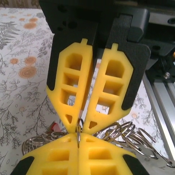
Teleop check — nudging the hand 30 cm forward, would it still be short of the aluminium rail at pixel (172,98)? Nope.
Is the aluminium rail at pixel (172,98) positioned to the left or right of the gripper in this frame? Right.
